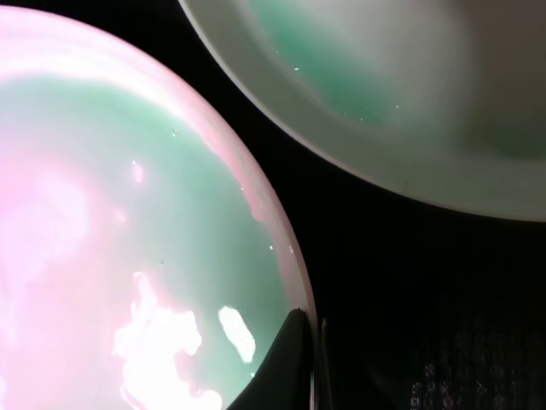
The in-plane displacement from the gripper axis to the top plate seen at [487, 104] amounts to 4.5 centimeters right and 5.6 centimeters up.
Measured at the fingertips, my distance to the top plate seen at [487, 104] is 7.5 centimeters.
